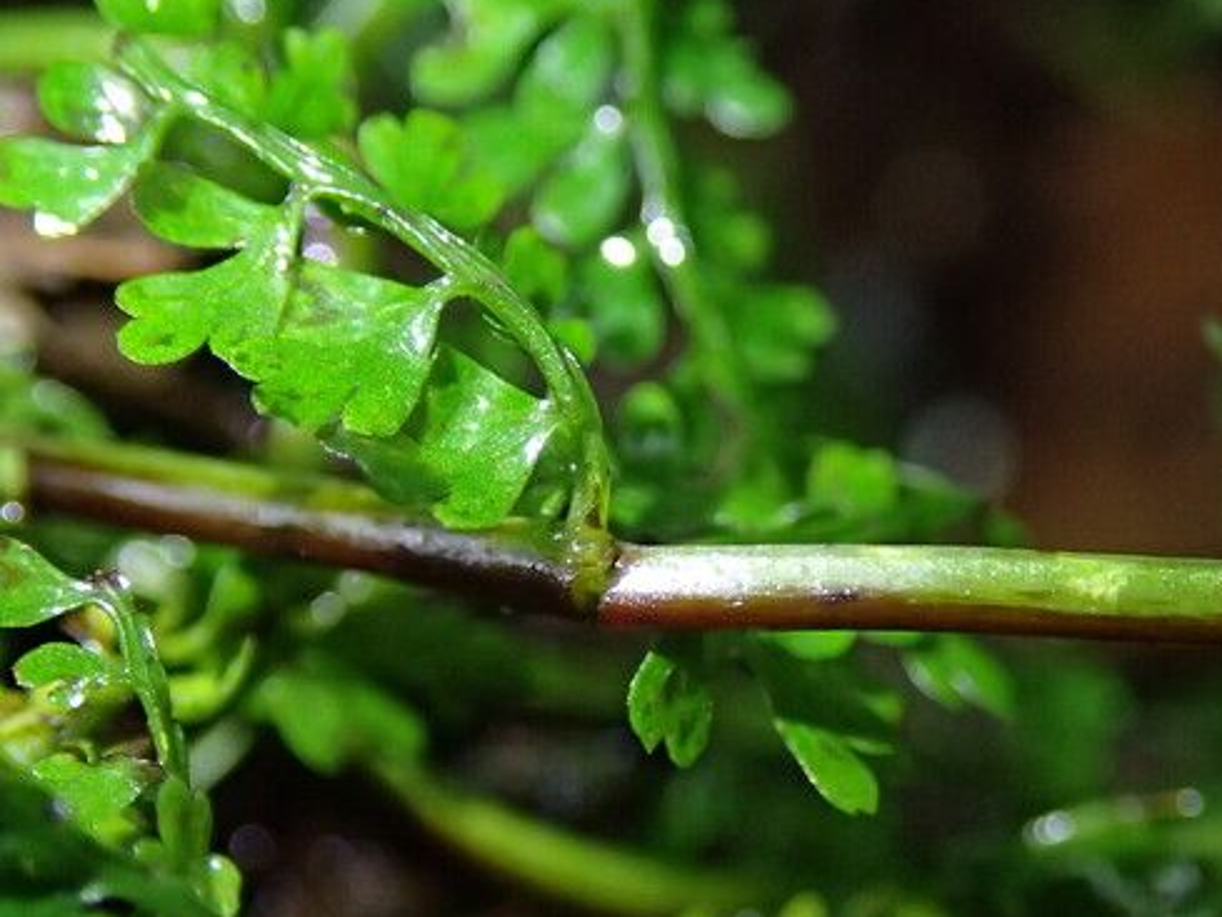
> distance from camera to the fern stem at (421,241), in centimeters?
9.9 centimeters
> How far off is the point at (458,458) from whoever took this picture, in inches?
3.9 inches
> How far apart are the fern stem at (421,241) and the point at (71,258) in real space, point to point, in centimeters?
4.0 centimeters
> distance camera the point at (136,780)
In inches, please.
3.7 inches
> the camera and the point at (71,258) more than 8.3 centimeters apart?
Yes
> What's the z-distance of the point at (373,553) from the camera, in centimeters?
10.5 centimeters
